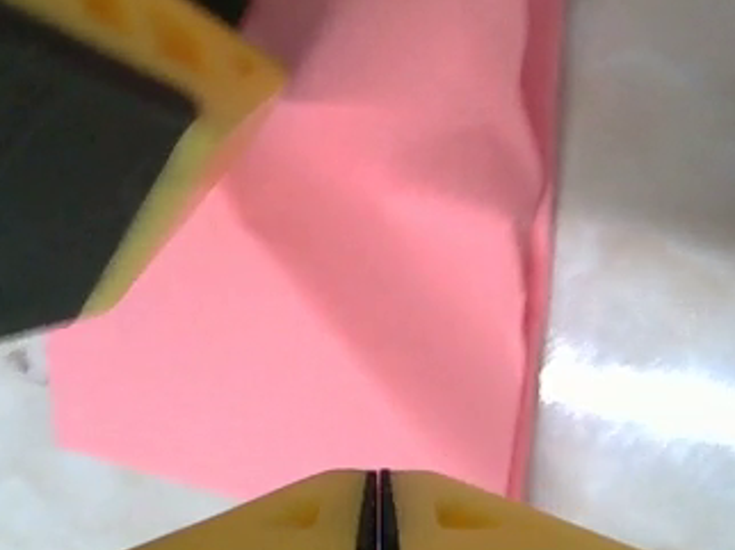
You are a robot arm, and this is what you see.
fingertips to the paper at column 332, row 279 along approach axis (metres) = 0.055
